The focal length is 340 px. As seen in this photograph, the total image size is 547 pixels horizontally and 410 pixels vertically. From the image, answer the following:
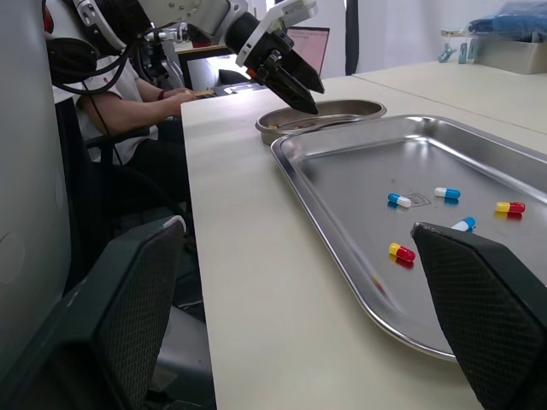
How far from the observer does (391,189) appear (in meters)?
0.305

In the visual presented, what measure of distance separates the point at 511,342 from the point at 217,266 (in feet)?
0.654

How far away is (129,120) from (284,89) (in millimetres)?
707

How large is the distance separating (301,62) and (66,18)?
26.8 cm

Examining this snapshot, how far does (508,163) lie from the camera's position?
30.3 cm

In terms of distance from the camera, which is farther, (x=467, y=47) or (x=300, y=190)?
(x=467, y=47)

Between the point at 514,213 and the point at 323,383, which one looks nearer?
the point at 323,383

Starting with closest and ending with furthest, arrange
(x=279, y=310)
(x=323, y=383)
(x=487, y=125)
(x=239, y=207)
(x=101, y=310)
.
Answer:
1. (x=101, y=310)
2. (x=323, y=383)
3. (x=279, y=310)
4. (x=239, y=207)
5. (x=487, y=125)

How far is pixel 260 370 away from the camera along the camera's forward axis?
0.167 metres

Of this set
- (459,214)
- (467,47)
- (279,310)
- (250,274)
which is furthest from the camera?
(467,47)

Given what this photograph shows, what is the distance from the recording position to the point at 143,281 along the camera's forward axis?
0.232 feet

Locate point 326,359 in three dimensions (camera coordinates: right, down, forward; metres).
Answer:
(0.029, 0.077, 0.168)

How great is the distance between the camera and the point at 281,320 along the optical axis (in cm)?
19.2

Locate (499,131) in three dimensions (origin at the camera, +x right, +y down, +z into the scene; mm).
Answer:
(276, -92, 389)

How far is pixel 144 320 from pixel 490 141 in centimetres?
36.5

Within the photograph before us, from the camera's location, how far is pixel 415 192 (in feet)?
0.971

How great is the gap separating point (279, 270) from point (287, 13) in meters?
0.296

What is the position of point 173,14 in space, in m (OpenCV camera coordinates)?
(-0.108, -0.218, 0.368)

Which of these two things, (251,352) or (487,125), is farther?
(487,125)

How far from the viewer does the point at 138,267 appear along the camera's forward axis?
2.70 inches

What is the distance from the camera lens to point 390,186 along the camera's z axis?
0.310m

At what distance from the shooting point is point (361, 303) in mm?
165

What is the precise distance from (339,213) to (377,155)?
132 millimetres
